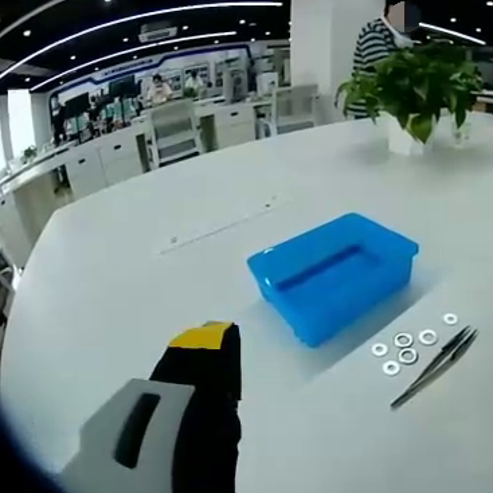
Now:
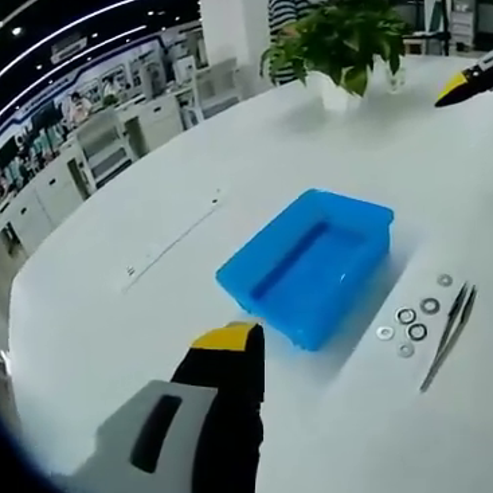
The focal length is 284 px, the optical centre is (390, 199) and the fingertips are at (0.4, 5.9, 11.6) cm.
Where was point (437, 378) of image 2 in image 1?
[412, 401]
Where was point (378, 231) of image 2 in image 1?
[402, 261]
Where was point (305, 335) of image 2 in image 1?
[308, 331]
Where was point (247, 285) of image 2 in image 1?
[275, 278]
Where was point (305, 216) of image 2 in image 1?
[342, 237]
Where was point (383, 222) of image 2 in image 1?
[408, 253]
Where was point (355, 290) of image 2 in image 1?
[366, 306]
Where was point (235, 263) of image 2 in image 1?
[269, 257]
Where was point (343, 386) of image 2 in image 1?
[328, 385]
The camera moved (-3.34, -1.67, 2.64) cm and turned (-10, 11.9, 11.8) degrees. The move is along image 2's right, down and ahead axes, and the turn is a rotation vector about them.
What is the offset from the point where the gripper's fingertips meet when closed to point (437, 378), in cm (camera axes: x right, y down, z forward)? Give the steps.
Same point in image 1: (412, 401)
Lens distortion: too large to triangulate
Estimated depth ≈ 20.2 cm
Right of the camera ≈ 4.0 cm
Down from the camera ≈ 15.0 cm
From the fingertips = (right, down, depth) - fingertips = (4.0, 15.0, 20.2) - (0.4, 5.9, 11.6) = (3.6, 9.1, 8.6) cm
Would the fingertips close on that exact spot? no
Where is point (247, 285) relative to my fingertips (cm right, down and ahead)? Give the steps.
Same point in image 1: (275, 278)
Lens distortion: too large to triangulate
Estimated depth ≈ 27.2 cm
Right of the camera ≈ -15.5 cm
Down from the camera ≈ 9.3 cm
From the fingertips = (right, down, depth) - fingertips = (-15.5, 9.3, 27.2) - (0.4, 5.9, 11.6) = (-15.9, 3.4, 15.6) cm
Would the fingertips close on that exact spot? no
